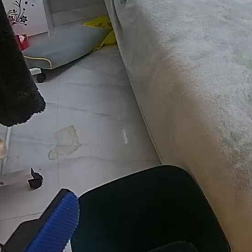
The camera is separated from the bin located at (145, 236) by 23.6 in.
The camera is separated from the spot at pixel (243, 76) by 15.7 in.
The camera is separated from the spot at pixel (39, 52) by 53.5 in.
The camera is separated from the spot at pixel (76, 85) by 50.1 in.
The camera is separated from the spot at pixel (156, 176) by 18.9 in.
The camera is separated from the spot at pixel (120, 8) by 42.8 in.
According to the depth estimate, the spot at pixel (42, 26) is 63.9 in from the camera.
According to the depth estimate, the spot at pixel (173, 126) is 20.4 in from the camera.
